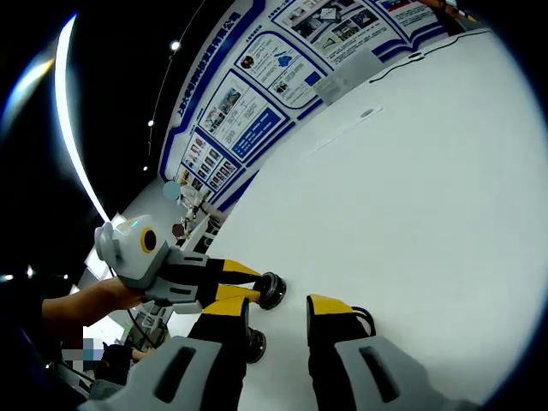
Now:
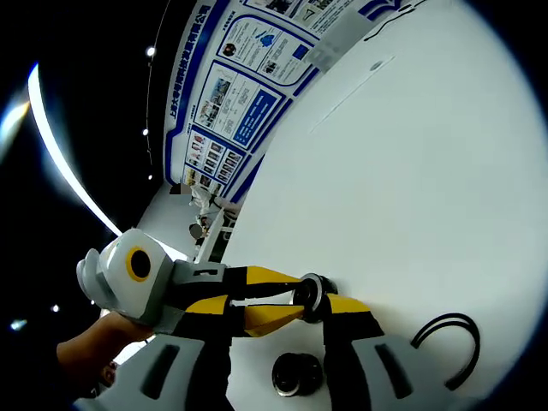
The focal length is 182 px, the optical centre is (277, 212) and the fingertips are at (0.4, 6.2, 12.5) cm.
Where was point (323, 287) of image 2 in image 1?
[276, 283]
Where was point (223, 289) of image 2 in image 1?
[205, 272]
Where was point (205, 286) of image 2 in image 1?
[192, 268]
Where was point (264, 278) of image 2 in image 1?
[235, 269]
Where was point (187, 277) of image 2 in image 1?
[178, 260]
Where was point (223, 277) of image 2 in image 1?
[206, 264]
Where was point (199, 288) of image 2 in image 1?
[188, 269]
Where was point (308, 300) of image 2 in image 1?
[263, 289]
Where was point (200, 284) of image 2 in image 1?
[189, 266]
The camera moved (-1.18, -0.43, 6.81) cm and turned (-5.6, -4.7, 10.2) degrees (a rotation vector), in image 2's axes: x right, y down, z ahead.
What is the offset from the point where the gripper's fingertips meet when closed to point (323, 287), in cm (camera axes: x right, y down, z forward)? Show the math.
Same point in image 1: (276, 283)
Lens distortion: too large to triangulate
Depth by eye: about 13.1 cm
Right of the camera: about 3.6 cm
Down from the camera: about 5.9 cm
Offset = (right, down, depth) - fingertips = (3.6, 5.9, 13.1) - (0.4, 6.2, 12.5) = (3.2, -0.3, 0.6) cm
Between the fingers? maybe
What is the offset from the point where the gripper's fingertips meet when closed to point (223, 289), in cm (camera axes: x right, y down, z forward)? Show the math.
Same point in image 1: (205, 272)
Lens distortion: small
Corrected for the turn = (205, 272) rotated by (5.6, 4.7, -10.2) degrees = (233, 261)
Disparity in y = 261 - 289 = -28 px
Pixels from centre = 261 - 212 = 49 px
Depth = (focal length * move down - pixels from centre * move ahead) / disparity = (182 * (-0.43) - 49 * 6.81) / (-28) = (-78.26 - 333.69) / (-28) = -411.95 / (-28) = 14.7 cm
Right of the camera: about -4.9 cm
Down from the camera: about 7.0 cm
Offset = (right, down, depth) - fingertips = (-4.9, 7.0, 14.7) - (0.4, 6.2, 12.5) = (-5.3, 0.8, 2.2) cm
Between the fingers? no
